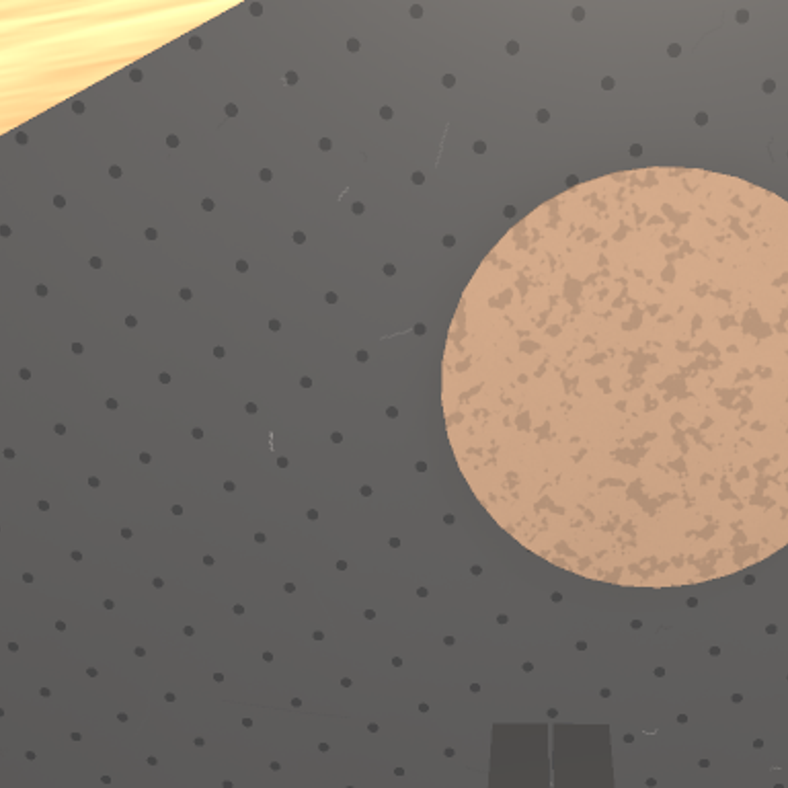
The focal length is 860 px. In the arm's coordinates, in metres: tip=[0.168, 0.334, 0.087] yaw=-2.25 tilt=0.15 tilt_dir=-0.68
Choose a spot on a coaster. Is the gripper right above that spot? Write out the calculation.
Coaster: at (659, 376)
Going straight down, the gripper lands at: (549, 554)
Error right in the image ≈ 0.024 m
Error up in the image ≈ 0.042 m
Image right, in the arm's axes = (cos(yaw), sin(yaw)) = (cos(-2.25), sin(-2.25)) = (-0.628, -0.778)
Image up, in the arm's axes = (-sin(yaw), cos(yaw)) = (0.778, -0.628)
Move = error right × image right + error up × image up = 0.024 × (-0.628, -0.778) + 0.042 × (0.778, -0.628) = (0.018, -0.045) m
New position = tip + move = (0.168, 0.334) + (0.018, -0.045) = (0.186, 0.289) m
Distance to move = √(0.018² + (-0.045)²) = 0.048 m
Lined up (within 0.02 m)? 0.048 ≥ 0.02, so no
